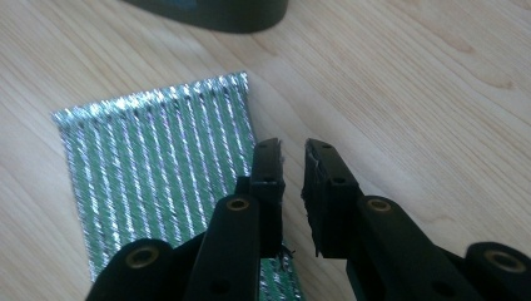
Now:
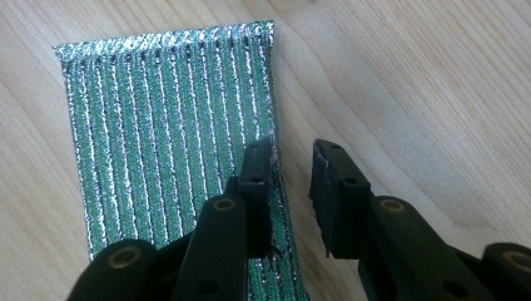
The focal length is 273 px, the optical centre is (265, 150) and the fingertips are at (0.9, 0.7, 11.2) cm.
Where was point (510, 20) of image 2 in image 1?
[423, 56]
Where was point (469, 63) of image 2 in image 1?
[402, 90]
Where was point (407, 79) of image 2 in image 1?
[359, 107]
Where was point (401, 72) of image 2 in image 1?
[353, 102]
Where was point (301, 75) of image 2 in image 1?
[273, 114]
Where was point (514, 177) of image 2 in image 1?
[456, 174]
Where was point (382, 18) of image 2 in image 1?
[330, 62]
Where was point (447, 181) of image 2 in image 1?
[408, 185]
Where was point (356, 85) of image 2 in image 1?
[320, 117]
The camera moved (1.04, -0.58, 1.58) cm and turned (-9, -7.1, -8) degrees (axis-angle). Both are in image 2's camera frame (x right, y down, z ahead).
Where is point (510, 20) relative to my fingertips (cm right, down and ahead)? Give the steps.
In image 1: (423, 56)
Lens distortion: small
With the camera's turn undone = (423, 56) rotated by (9, 7.1, 8) degrees = (502, 23)
Shift in x = 502 - 510 = -8 px, too small to triangulate
Estimated depth: about 12.8 cm
Right of the camera = (x - centre x) * depth / focal length = (510 - 265) * 12.8 / 273 = 11.5 cm
Down from the camera = (y - centre y) * depth / focal length = (20 - 150) * 12.8 / 273 = -6.1 cm
From the fingertips = (right, down, depth) - fingertips = (11.5, -6.1, 12.8) - (0.9, 0.7, 11.2) = (10.6, -6.8, 1.6) cm
Is that point where the fingertips would close? no
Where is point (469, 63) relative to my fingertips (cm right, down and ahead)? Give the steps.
In image 1: (402, 90)
Lens distortion: small
With the camera's turn undone = (402, 90) rotated by (9, 7.1, 8) degrees = (466, 62)
Shift in x = 466 - 469 = -3 px, too small to triangulate
Estimated depth: about 12.8 cm
Right of the camera = (x - centre x) * depth / focal length = (469 - 265) * 12.8 / 273 = 9.6 cm
Down from the camera = (y - centre y) * depth / focal length = (63 - 150) * 12.8 / 273 = -4.1 cm
From the fingertips = (right, down, depth) - fingertips = (9.6, -4.1, 12.8) - (0.9, 0.7, 11.2) = (8.7, -4.8, 1.6) cm
Is that point where the fingertips would close? no
